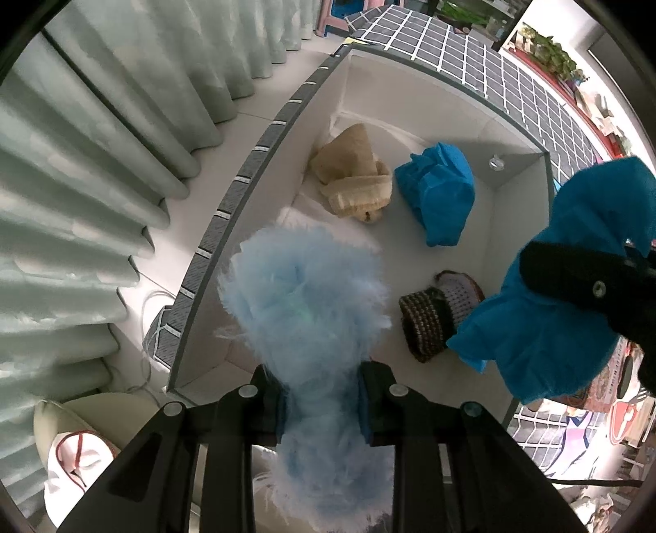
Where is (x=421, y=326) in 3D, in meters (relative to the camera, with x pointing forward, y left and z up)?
(0.169, -0.071, -0.033)

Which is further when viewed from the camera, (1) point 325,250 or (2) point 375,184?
(2) point 375,184

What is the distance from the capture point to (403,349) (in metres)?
0.206

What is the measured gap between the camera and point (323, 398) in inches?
3.08

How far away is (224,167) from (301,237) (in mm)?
870

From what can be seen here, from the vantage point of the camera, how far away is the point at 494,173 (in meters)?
0.209

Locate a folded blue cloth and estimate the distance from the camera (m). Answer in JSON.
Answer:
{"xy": [440, 192], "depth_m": 0.163}

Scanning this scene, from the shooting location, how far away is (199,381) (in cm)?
13.2

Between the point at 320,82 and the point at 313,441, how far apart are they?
0.644 feet

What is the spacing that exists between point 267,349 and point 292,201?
0.163 meters

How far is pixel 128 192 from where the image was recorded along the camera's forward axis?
1.772ft

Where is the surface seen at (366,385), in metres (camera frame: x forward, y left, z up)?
(0.081, -0.016, -0.037)

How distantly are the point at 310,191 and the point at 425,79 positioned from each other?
148 millimetres

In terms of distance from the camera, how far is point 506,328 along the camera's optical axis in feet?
0.241

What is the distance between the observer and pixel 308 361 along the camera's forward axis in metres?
0.079

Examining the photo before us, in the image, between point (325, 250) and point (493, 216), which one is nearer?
point (325, 250)

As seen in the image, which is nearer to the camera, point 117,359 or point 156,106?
point 156,106

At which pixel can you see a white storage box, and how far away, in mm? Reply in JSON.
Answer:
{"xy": [521, 206], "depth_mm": 174}

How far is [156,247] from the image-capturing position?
2.501 ft
